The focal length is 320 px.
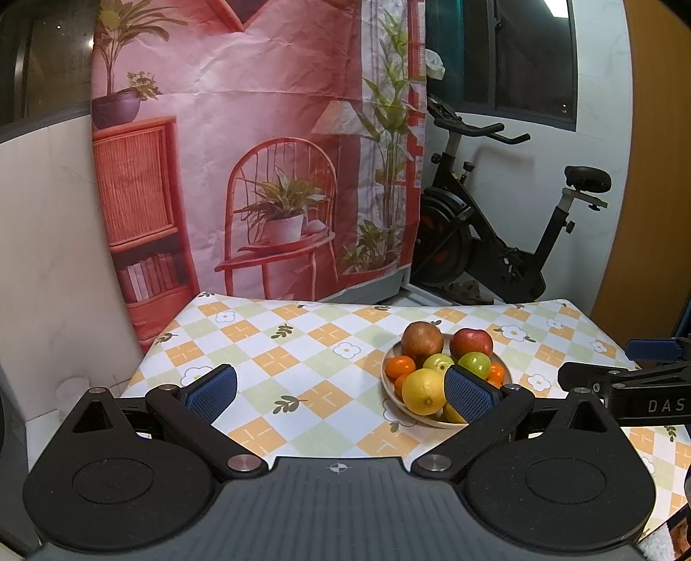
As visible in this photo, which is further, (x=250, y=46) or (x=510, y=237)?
(x=510, y=237)

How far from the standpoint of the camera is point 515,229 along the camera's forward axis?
4.676ft

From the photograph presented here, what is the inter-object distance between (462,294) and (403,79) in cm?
108.3

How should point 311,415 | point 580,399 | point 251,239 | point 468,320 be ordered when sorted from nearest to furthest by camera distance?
point 580,399 → point 311,415 → point 468,320 → point 251,239

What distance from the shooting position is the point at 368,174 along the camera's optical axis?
1151 millimetres

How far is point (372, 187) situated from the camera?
1.195 metres

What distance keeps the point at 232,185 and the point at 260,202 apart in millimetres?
106

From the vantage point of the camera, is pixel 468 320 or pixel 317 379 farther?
pixel 468 320

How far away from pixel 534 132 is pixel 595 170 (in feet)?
1.669

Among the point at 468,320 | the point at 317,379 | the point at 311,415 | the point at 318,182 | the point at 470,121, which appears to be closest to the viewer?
the point at 311,415

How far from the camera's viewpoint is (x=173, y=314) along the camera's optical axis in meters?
0.817

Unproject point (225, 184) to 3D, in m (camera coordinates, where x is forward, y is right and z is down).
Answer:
(0.800, -0.305, -0.289)

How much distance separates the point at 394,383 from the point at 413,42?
1330mm

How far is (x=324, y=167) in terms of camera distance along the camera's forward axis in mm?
1004

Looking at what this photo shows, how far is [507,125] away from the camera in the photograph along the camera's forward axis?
128.4 centimetres

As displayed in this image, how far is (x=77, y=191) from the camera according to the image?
723 millimetres

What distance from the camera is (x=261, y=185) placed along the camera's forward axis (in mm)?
878

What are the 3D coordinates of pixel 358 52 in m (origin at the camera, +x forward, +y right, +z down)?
(0.891, 0.066, -0.825)

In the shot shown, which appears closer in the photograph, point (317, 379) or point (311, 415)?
point (311, 415)

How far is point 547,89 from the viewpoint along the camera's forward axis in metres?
1.109

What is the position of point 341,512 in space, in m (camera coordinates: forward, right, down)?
(0.047, 0.000, 0.038)

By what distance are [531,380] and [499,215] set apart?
127.4cm

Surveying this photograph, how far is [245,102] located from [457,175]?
101.5cm
